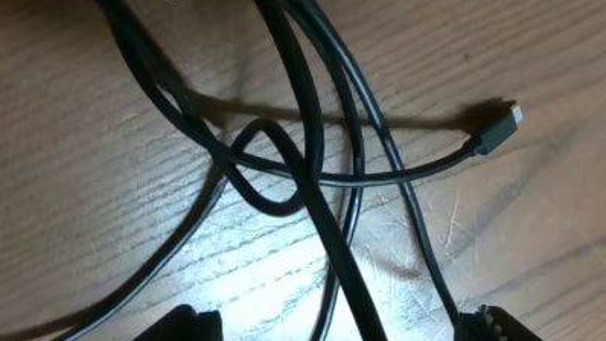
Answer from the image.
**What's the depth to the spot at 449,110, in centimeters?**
19.3 cm

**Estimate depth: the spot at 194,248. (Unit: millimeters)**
193 mm

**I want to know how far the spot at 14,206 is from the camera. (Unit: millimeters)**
175 mm

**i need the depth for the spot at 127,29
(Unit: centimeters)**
16.1 cm

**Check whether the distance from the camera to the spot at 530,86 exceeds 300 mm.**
no

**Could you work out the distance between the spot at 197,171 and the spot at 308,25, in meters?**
0.066 m

